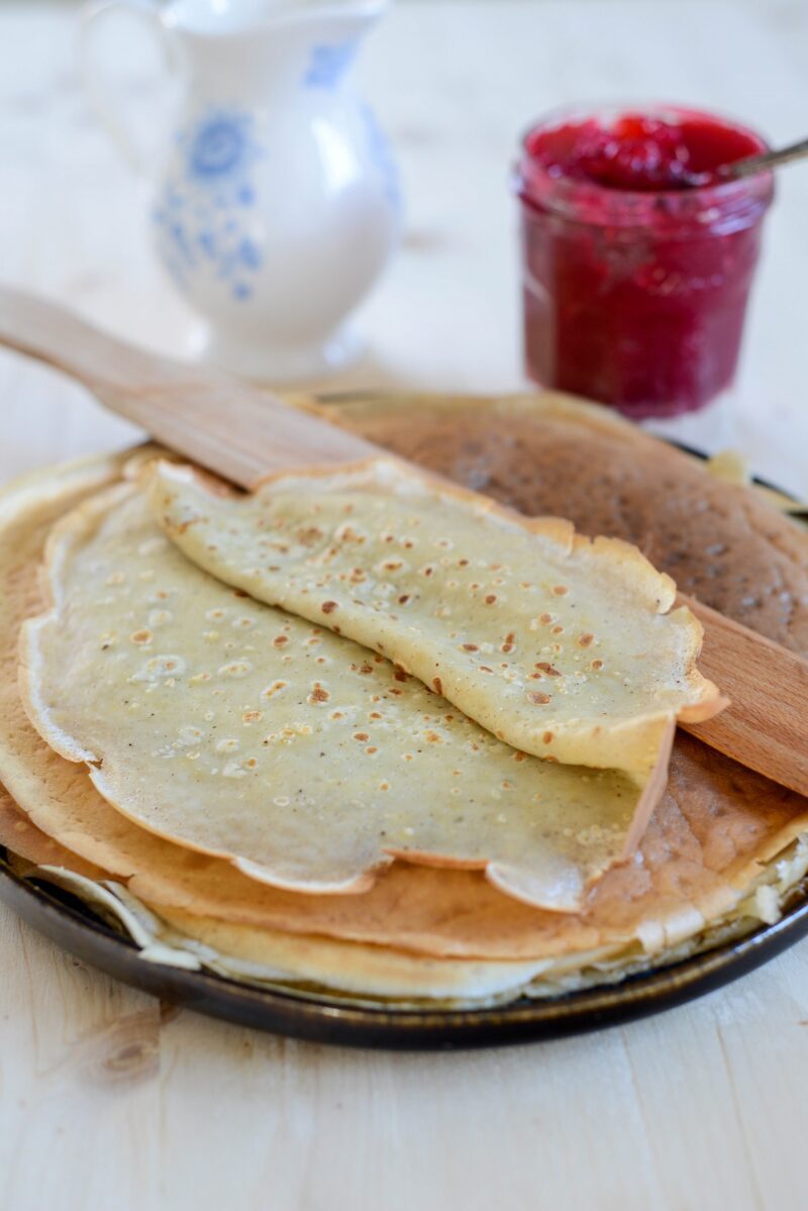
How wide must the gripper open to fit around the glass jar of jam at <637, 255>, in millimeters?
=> I'd say 83 mm.
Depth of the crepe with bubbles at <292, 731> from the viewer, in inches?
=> About 21.8 in from the camera.
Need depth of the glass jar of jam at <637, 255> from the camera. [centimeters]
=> It's about 70.4 cm away.
